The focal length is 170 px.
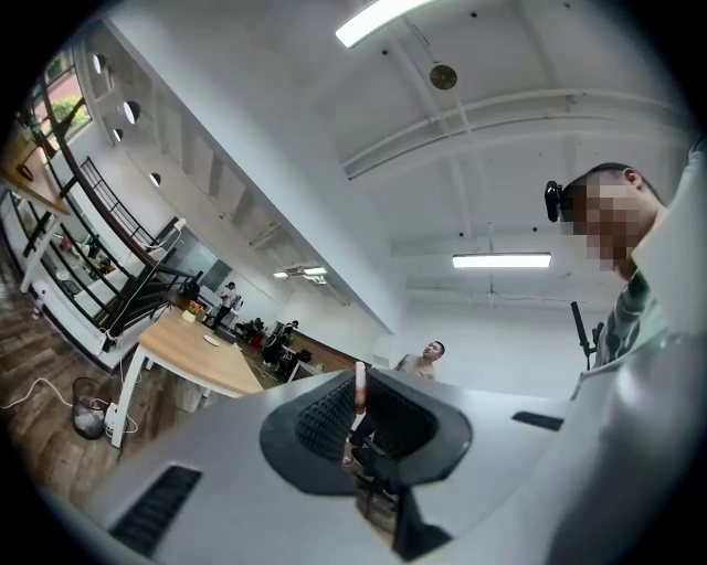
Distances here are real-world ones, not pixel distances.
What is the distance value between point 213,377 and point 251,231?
630.2cm

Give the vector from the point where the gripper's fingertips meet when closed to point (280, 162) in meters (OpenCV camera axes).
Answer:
(-0.879, -1.459, 1.453)

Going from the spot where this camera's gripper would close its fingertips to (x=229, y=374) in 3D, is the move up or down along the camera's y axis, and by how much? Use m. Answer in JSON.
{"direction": "down", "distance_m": 0.515}

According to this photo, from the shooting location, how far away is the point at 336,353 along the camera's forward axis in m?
4.233

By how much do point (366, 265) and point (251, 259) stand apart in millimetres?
5729

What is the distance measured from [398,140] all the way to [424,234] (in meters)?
1.493

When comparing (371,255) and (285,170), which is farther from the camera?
(371,255)

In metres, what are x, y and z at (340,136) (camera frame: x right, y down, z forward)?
(-0.225, -2.141, 1.922)

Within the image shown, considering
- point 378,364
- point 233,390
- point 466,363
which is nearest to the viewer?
point 233,390

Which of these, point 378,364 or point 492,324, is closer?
point 492,324

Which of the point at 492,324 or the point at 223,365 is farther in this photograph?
the point at 492,324

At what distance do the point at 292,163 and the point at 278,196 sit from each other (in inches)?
20.80

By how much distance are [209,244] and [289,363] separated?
5.529 meters

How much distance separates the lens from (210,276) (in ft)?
19.241

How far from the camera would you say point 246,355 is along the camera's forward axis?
4080 mm

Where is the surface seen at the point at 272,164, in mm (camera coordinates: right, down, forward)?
(-924, -1330, 1494)

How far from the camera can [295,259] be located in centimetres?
557.9

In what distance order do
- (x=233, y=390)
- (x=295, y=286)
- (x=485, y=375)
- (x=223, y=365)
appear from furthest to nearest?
(x=295, y=286)
(x=485, y=375)
(x=223, y=365)
(x=233, y=390)

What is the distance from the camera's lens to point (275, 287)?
6714 mm

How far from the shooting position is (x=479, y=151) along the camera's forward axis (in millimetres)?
1323

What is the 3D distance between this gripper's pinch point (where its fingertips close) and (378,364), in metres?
3.572

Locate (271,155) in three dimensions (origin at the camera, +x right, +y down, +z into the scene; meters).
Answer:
(-0.954, -1.466, 1.476)

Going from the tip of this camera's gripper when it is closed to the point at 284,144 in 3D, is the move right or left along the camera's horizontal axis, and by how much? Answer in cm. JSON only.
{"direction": "left", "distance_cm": 87.7}

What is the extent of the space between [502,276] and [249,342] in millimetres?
7684

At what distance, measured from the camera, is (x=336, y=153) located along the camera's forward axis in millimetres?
2082

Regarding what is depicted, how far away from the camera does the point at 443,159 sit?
1595 mm

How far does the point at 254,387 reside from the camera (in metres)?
0.895
